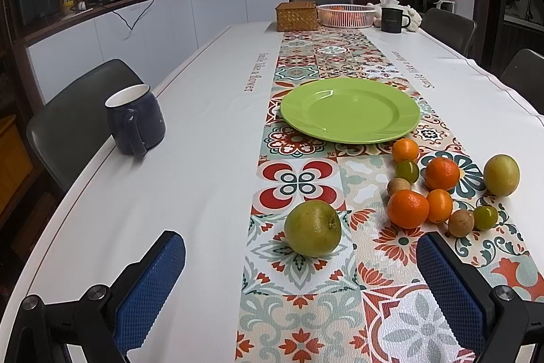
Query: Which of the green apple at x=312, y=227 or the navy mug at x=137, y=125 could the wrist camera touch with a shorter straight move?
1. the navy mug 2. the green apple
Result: 2.
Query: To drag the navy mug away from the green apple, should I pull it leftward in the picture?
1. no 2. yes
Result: 2.
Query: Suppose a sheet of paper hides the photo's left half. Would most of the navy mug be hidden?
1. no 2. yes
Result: 2.
